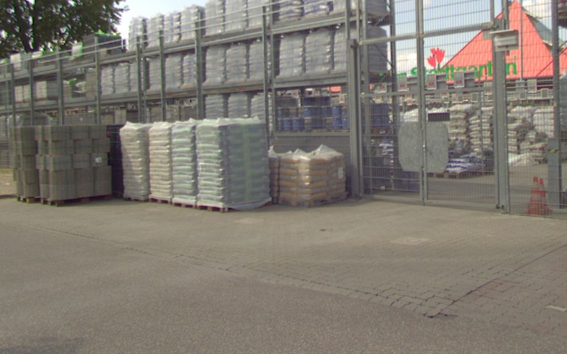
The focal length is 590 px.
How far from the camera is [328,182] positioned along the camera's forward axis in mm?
11390

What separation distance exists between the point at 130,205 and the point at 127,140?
1.35 meters

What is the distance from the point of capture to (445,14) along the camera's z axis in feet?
33.1

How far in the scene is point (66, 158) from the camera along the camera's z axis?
1259cm

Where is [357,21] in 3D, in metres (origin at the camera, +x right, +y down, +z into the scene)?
(1.45, -2.94, 11.36)

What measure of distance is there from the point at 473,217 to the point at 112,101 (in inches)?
516

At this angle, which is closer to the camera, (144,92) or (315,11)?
(315,11)

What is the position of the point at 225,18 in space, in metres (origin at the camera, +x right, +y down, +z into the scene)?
(-1.49, -3.99, 15.23)

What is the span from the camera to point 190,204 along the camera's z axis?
1147 cm

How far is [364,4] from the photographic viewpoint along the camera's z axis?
1203cm

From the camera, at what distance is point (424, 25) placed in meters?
10.4

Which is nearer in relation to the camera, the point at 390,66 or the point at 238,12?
the point at 390,66

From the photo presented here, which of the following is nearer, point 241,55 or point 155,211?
point 155,211

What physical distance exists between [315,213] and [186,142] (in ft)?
9.52

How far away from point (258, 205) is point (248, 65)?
470 centimetres

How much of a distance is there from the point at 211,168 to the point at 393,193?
4080mm

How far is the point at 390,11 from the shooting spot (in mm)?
10860

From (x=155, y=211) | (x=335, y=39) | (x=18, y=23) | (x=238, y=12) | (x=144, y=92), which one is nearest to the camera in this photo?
(x=155, y=211)

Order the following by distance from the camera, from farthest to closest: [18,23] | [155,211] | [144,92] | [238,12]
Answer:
[18,23] → [144,92] → [238,12] → [155,211]

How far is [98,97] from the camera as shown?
18978 millimetres

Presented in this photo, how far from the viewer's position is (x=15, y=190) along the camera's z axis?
53.3 ft

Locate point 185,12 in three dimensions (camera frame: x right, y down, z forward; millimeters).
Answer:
(-2734, -4473, 16516)

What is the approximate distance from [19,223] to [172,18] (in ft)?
27.0
